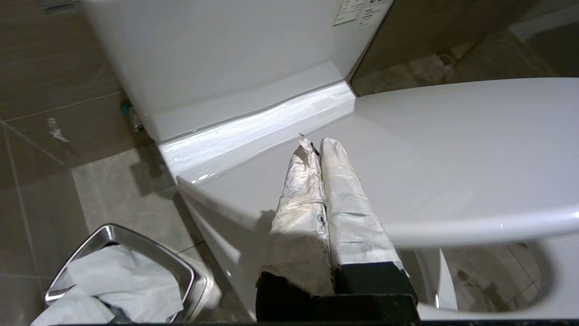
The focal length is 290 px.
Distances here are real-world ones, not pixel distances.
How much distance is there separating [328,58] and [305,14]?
14.2 centimetres

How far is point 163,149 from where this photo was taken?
0.508m

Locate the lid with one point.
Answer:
[452, 150]

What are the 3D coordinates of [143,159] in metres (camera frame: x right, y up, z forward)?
(-0.468, 0.027, 0.947)

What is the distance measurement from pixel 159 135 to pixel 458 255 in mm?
984

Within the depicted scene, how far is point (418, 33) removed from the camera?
1.057 metres

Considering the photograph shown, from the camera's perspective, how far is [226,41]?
358 millimetres

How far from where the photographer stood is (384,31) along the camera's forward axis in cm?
92.5

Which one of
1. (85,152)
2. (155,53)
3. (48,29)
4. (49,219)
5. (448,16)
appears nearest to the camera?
(155,53)

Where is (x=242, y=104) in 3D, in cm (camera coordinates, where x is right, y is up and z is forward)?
(-8.0, 11.2, 51.7)

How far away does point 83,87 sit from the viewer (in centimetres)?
65.0

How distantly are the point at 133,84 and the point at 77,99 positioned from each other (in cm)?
44.0

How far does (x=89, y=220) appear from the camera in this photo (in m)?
0.851

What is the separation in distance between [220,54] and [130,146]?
704 millimetres

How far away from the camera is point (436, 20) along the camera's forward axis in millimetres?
1023

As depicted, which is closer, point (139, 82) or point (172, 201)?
point (139, 82)

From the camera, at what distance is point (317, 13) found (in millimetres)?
393

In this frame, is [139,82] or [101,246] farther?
[101,246]
